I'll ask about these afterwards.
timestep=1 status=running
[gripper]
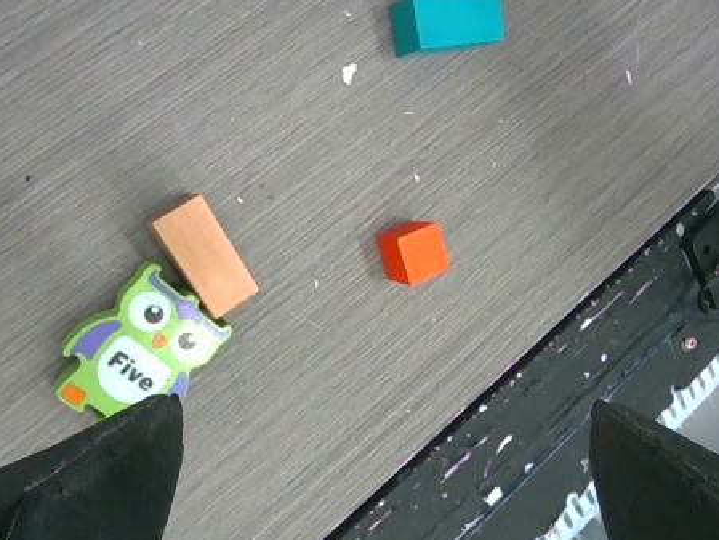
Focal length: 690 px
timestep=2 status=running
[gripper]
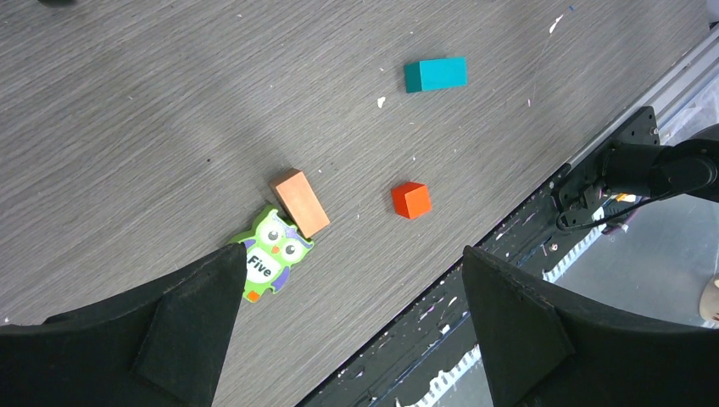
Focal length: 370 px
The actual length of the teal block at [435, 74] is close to 0.06 m.
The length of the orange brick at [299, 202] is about 0.05 m.
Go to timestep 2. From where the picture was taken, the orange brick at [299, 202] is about 0.29 m away.
